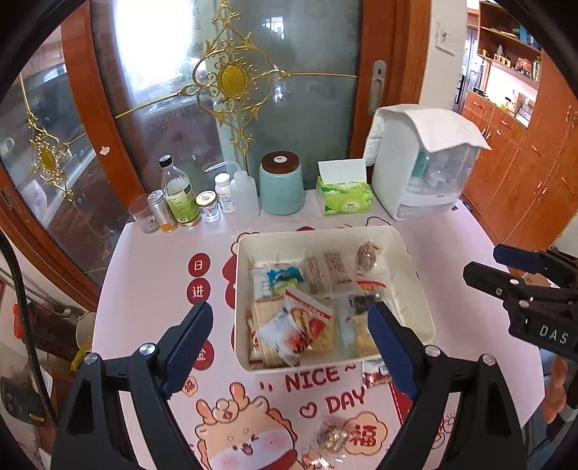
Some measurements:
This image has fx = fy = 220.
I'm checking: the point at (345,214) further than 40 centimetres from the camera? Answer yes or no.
yes
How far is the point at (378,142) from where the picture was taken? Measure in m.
It's roughly 0.481 metres from the lens.
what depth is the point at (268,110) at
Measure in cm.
Looks like 45.1 centimetres.
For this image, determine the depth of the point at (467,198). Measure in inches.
61.8 inches from the camera.
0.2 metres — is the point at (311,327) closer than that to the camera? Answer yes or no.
no
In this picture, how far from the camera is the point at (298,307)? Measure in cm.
32.9 centimetres or so.
